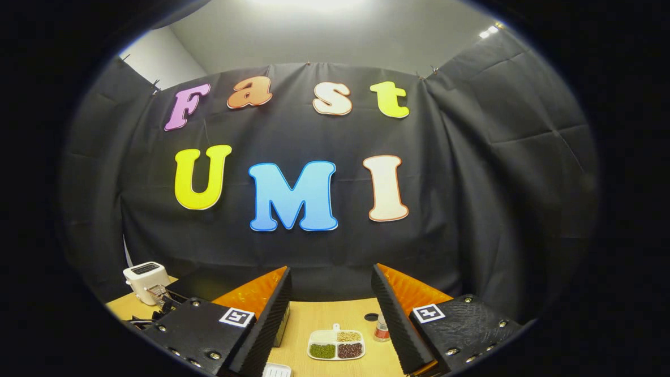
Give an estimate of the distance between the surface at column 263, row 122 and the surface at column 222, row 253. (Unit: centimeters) 65.5 centimeters
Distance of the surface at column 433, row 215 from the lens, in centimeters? 73.1 centimeters
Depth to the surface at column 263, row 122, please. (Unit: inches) 27.4 inches
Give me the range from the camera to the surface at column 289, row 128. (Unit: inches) 27.9 inches
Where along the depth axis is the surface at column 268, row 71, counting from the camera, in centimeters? 73.4 centimeters
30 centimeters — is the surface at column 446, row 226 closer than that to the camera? nope
